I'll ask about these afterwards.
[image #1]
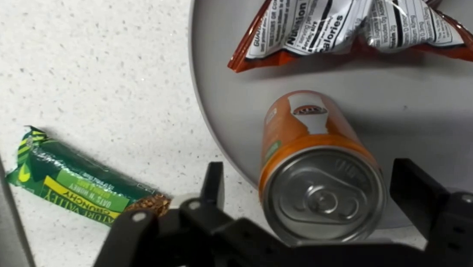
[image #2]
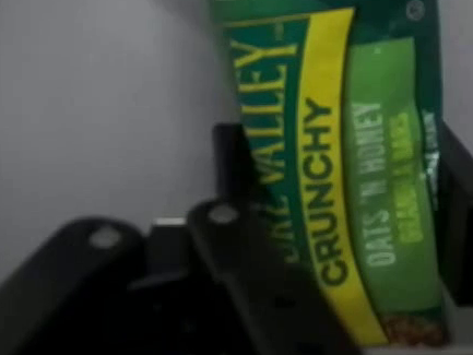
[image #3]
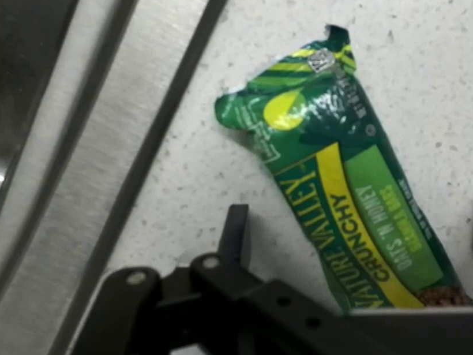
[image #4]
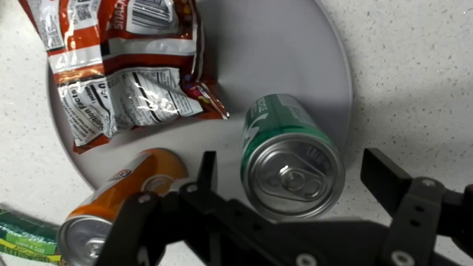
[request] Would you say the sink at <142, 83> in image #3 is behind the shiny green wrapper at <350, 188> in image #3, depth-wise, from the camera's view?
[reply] Yes.
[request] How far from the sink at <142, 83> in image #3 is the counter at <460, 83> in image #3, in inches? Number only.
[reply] 4.6
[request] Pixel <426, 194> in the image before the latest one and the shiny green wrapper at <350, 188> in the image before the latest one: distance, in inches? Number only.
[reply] 1.7
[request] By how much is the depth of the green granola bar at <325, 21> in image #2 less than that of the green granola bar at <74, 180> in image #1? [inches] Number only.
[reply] 3.7
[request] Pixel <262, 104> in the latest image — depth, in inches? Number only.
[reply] 8.3
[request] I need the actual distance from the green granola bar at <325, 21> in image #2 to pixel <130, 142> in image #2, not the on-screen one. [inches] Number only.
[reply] 2.7
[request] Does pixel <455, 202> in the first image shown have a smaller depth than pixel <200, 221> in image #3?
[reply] Yes.
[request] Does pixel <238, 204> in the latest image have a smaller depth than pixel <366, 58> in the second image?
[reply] Yes.
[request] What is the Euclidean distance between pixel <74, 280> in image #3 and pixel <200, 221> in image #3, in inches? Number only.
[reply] 2.3
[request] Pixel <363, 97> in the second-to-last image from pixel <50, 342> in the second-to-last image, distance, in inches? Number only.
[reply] 6.4
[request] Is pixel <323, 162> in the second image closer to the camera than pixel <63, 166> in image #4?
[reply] Yes.
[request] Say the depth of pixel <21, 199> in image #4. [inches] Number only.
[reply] 11.7
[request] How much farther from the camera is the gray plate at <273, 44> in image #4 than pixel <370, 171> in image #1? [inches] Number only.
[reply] 3.5
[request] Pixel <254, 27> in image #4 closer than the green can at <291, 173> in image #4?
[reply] No.
